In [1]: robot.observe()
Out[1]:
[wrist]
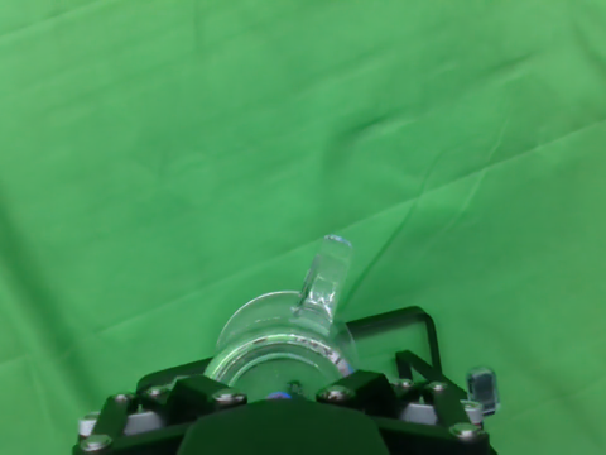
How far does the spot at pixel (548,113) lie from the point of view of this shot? The camera sees the spot at pixel (548,113) at a depth of 38.2 cm.
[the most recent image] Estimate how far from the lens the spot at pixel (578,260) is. Measured from the camera, the spot at pixel (578,260) is 40.7 cm away.
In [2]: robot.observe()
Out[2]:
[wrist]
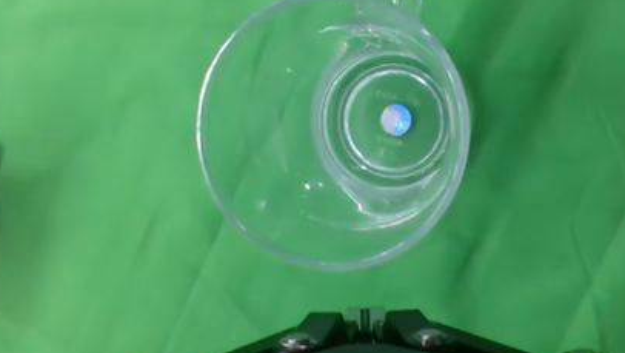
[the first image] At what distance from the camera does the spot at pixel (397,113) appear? The distance from the camera to the spot at pixel (397,113) is 36.7 cm.
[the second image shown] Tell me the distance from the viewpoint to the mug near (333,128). Relative to the camera, the mug near (333,128) sits at a depth of 35.6 cm.
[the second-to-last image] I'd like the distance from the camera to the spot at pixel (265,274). The spot at pixel (265,274) lies at roughly 37.4 cm from the camera.
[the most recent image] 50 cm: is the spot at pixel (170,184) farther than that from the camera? No
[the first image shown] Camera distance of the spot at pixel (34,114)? The spot at pixel (34,114) has a depth from the camera of 33.2 cm.
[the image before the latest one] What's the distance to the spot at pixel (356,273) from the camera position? The z-distance from the camera to the spot at pixel (356,273) is 38.3 cm.
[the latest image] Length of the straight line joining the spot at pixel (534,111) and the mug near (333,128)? The actual distance between the spot at pixel (534,111) and the mug near (333,128) is close to 10.1 cm.
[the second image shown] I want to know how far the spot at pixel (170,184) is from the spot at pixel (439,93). Going straight from the spot at pixel (170,184) to the spot at pixel (439,93) covers 15.4 cm.
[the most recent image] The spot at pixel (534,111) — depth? Relative to the camera, the spot at pixel (534,111) sits at a depth of 32.7 cm.
